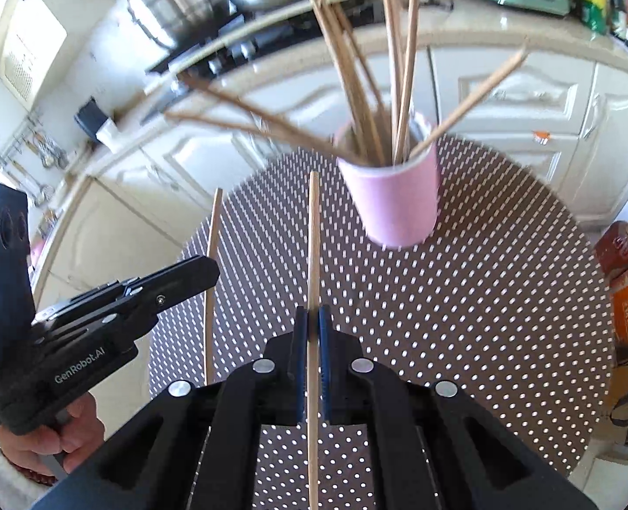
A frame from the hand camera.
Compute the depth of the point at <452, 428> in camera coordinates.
approximately 0.051 m

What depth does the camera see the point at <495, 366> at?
approximately 0.166 m

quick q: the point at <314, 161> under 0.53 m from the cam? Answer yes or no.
yes

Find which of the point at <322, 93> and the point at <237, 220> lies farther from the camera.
the point at <322, 93>

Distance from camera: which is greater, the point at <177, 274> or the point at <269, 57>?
the point at <269, 57>

